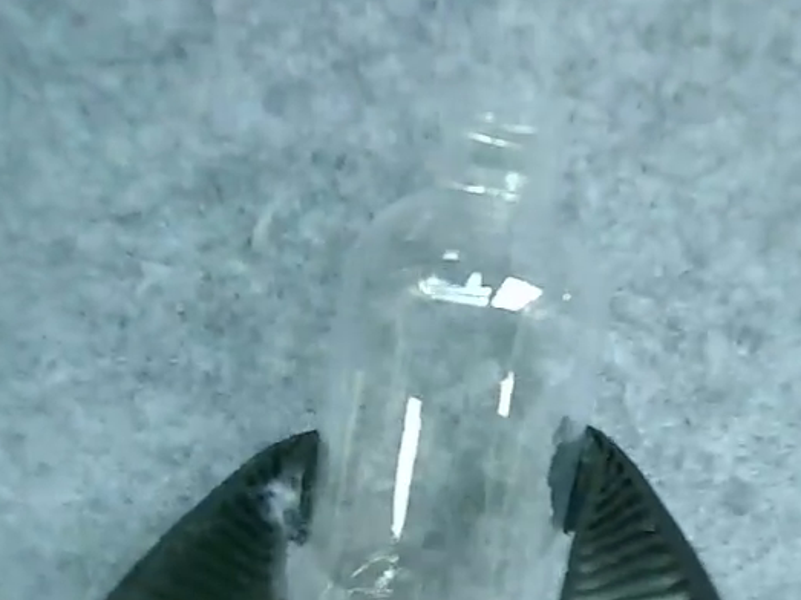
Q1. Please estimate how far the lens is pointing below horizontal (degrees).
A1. 78 deg

